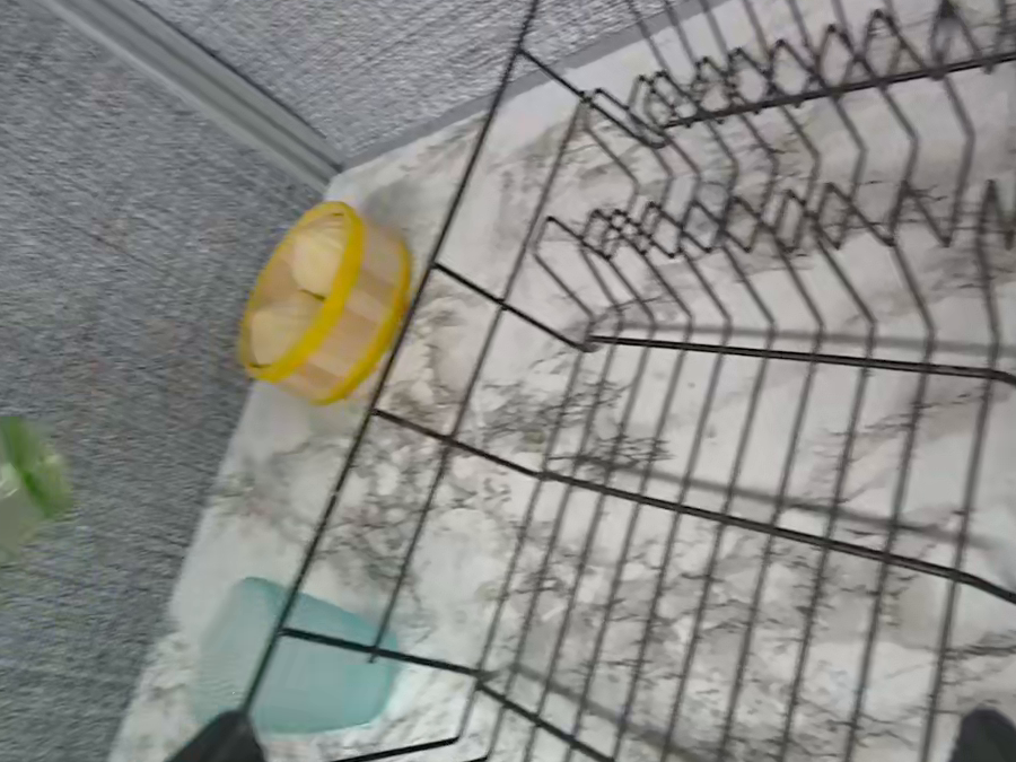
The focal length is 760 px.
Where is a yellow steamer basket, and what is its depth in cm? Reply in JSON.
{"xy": [335, 265], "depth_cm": 66.7}
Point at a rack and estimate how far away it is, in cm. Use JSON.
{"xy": [697, 534], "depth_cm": 38.0}
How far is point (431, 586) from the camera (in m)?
0.491
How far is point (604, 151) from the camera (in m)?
0.568
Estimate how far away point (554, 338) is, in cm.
51.5
